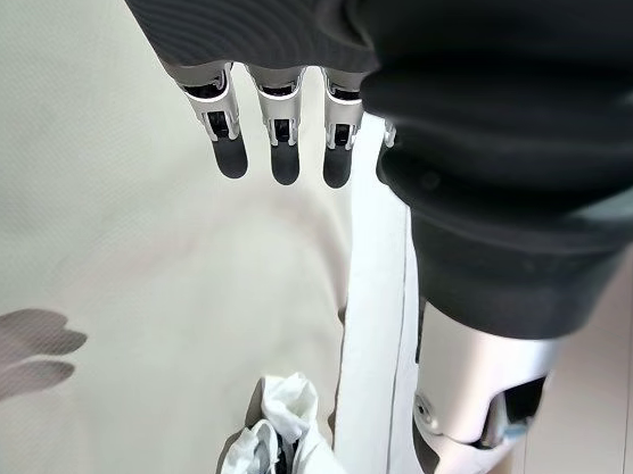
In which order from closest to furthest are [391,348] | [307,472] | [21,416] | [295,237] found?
[21,416] < [307,472] < [295,237] < [391,348]

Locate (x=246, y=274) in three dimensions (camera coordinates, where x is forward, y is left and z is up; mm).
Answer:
(336, 66, -36)

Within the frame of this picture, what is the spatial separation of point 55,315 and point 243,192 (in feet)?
0.568

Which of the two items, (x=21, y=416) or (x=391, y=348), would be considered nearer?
(x=21, y=416)

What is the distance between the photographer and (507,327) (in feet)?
0.204

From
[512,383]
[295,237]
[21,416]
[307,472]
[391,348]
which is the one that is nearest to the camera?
[512,383]

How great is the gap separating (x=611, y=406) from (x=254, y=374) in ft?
5.498

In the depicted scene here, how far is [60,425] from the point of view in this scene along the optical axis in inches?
8.66

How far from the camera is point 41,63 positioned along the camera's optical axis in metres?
0.230

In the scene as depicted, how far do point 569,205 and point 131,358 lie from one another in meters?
0.276

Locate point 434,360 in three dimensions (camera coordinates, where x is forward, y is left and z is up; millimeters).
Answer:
(73, -24, -26)

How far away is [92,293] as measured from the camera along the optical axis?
0.237 m

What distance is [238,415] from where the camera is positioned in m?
0.328

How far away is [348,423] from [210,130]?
0.566m

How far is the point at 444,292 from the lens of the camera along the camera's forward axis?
0.216 feet

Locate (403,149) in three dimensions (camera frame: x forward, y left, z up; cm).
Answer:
(6.7, -1.6, 1.6)

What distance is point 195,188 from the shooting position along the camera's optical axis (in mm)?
291

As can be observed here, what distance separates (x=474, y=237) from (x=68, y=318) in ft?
0.849

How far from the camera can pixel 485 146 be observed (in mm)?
52

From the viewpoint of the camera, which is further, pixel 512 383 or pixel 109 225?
pixel 109 225

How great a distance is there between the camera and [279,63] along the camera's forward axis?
0.084 meters

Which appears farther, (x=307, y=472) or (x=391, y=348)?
(x=391, y=348)

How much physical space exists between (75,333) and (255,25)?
0.785 feet
